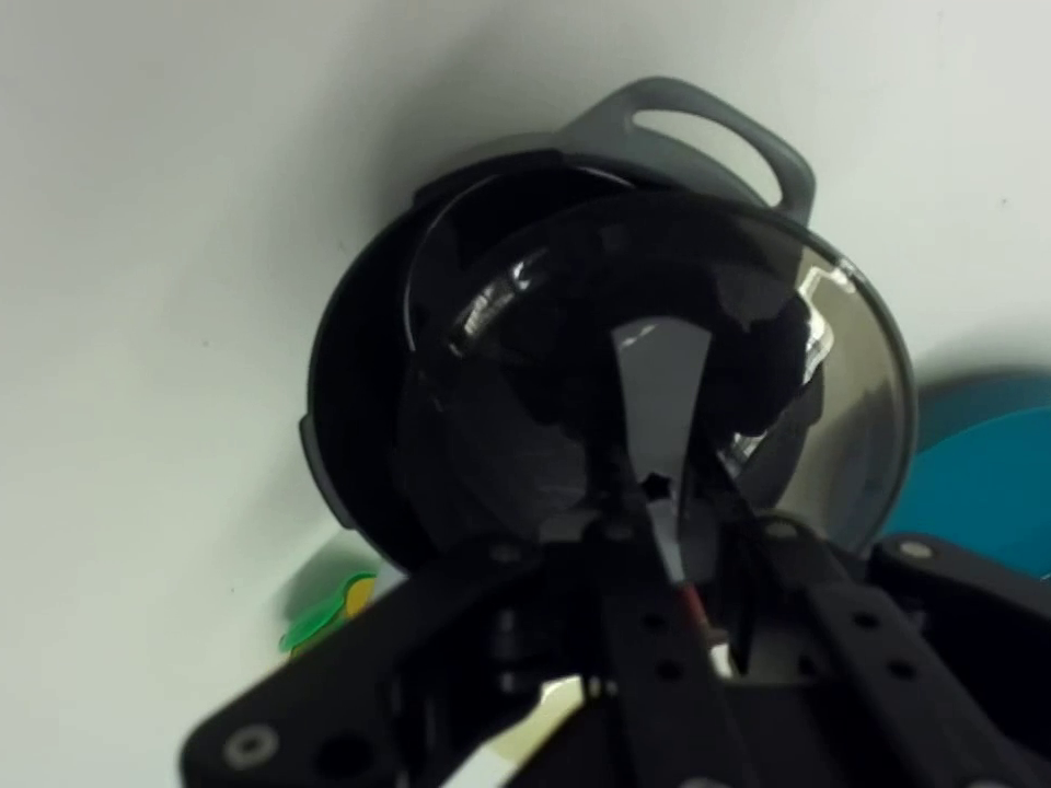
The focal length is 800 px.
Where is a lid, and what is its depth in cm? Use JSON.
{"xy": [645, 264], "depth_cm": 15.8}
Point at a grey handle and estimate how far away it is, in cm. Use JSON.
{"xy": [601, 132], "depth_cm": 21.6}
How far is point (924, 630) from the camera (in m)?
0.11
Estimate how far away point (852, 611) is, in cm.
9.9
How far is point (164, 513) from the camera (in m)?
0.31
